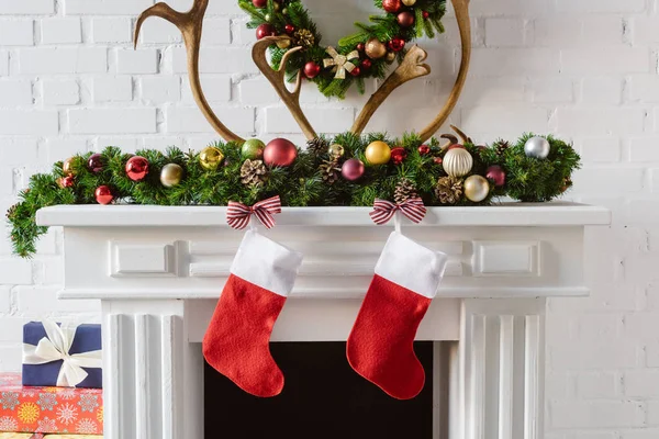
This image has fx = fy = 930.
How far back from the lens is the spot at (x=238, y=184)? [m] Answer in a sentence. I'd estimate 2.16 metres.
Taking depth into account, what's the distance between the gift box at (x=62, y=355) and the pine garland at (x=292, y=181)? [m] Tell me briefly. 0.86 metres or so.
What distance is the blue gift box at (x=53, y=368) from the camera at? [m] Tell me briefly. 2.53 metres from the camera.
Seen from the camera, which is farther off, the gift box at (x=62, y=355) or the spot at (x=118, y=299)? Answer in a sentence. The gift box at (x=62, y=355) is deeper.
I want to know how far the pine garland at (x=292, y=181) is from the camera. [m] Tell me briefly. Looks like 2.17 metres.
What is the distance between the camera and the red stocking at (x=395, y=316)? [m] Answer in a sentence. It's roughly 2.14 metres from the lens.
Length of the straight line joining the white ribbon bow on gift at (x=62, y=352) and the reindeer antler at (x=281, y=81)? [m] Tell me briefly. Best guess: 0.94 metres.
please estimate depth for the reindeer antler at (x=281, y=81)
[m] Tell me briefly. Approximately 2.46 metres.
